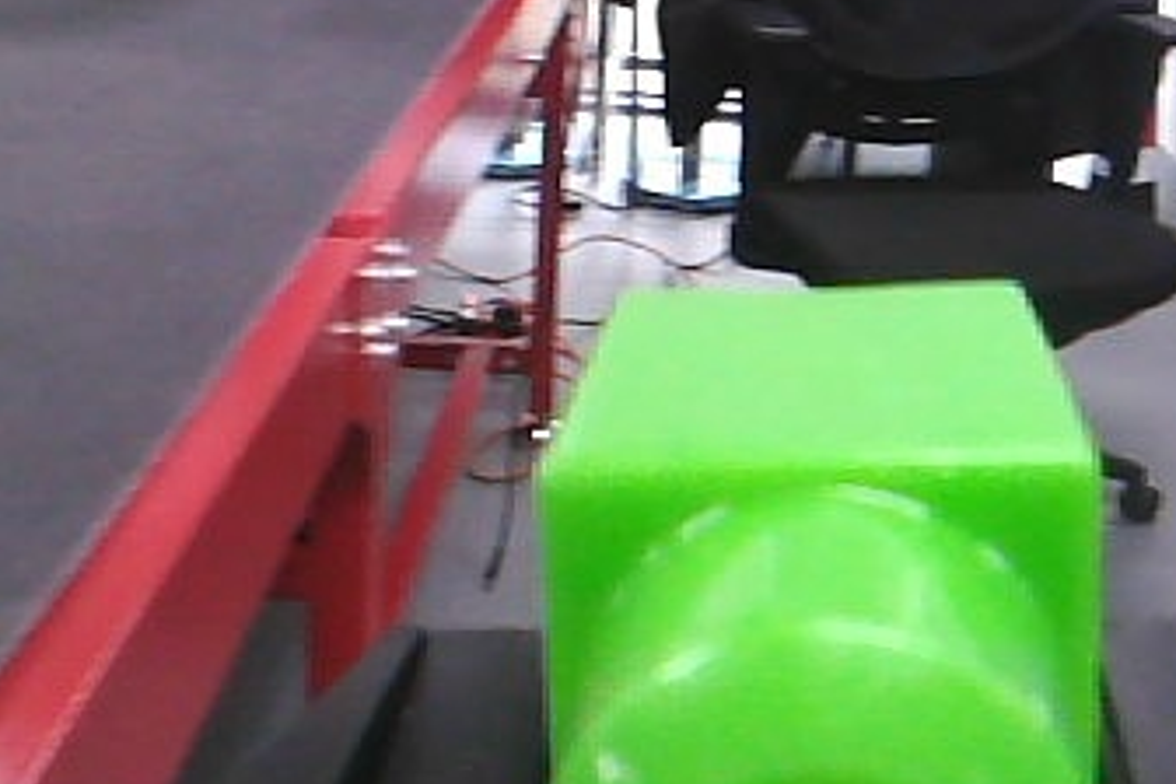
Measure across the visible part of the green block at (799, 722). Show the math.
Actual size ≈ 2.8 cm
Endpoints: (554, 722), (1097, 722)
Apparent size = 1097 - 554 = 543 px
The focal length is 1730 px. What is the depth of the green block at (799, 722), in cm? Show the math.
Depth = focal length * actual size / apparent size = 1730 * 2.8 / 543 = 8.9 cm
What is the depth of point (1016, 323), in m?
0.112
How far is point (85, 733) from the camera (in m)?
0.610
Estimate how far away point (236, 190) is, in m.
1.115
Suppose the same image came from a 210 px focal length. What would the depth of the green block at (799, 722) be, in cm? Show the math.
Depth = focal length * actual size / apparent size = 210 * 2.8 / 543 = 1.1 cm
